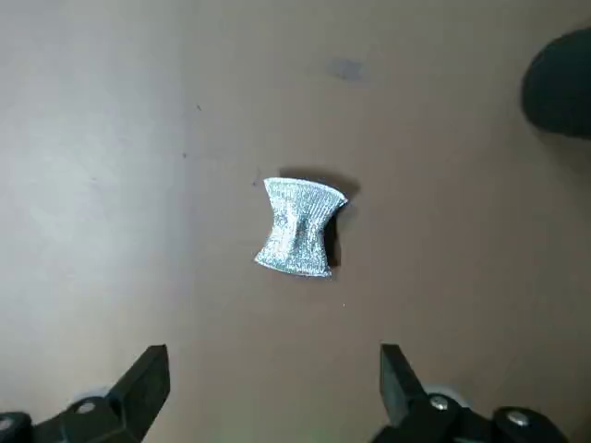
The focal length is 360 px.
Q: Any idea how far the silver sponge cloth at pixel (299,229) is from the surface at (304,285)?
A: Close to 89 mm.
Q: The silver sponge cloth at pixel (299,229) and the surface at (299,399): which of them is farther from the lens?
A: The surface at (299,399) is farther.
Q: Find the depth of the surface at (518,311).
A: The depth is 465 mm.
